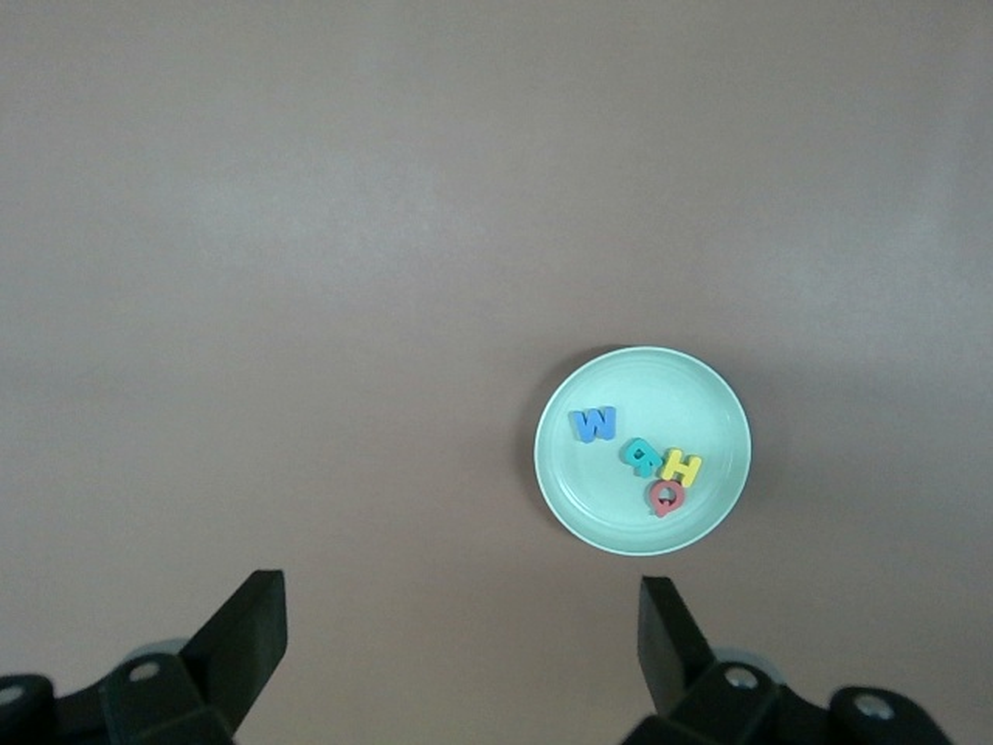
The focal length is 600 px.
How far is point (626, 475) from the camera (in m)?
0.58
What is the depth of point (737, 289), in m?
0.56
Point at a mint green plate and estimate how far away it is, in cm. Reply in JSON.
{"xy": [671, 402], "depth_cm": 57.1}
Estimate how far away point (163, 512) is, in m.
0.61
